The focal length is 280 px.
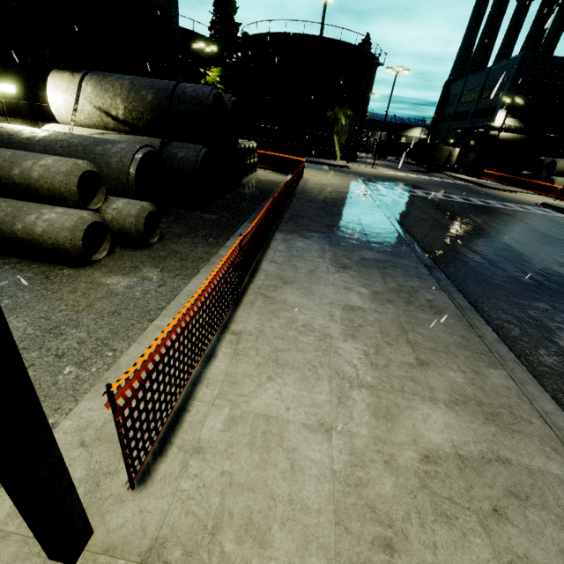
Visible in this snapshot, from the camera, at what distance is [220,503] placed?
2182 millimetres

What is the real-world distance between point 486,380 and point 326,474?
2697 millimetres

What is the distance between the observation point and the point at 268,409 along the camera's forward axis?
297 cm

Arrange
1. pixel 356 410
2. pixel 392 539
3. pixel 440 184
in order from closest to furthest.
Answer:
pixel 392 539, pixel 356 410, pixel 440 184

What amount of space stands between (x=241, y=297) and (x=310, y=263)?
225 centimetres

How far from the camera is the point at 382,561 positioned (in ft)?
6.55

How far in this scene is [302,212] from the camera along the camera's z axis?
34.4 feet

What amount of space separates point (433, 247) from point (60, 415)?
1033cm

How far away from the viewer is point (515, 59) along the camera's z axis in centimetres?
3741

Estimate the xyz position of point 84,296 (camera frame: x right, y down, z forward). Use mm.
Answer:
(-3187, 234, 4543)

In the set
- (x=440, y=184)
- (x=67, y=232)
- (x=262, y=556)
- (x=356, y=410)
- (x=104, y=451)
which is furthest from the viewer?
(x=440, y=184)

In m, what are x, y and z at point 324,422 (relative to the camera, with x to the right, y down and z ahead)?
(0.44, 1.45, 2.91)

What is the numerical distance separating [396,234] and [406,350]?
20.4 ft

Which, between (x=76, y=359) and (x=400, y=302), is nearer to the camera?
(x=76, y=359)

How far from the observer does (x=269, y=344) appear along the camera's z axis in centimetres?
387

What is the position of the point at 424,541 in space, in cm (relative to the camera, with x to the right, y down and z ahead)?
(107, 196, 213)

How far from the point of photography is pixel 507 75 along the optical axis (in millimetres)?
38531

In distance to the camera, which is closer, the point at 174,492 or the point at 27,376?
the point at 27,376

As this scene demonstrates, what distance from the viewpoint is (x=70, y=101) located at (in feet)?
30.9

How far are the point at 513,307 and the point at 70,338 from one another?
8.44 meters

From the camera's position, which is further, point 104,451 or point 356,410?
point 356,410

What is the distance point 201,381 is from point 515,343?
5.49 m

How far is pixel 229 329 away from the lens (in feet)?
13.3
